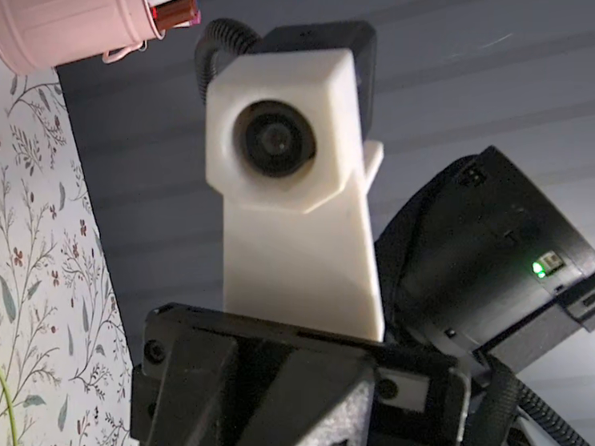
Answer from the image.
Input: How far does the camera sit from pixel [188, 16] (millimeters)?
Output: Approx. 397 millimeters
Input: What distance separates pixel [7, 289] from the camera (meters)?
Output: Approx. 0.325 meters
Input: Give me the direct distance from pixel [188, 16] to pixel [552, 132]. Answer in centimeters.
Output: Approx. 38.1 centimeters
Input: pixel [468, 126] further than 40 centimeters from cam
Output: Yes
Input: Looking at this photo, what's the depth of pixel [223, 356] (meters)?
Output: Approx. 0.140 meters
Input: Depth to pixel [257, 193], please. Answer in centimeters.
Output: Approx. 13.9 centimeters
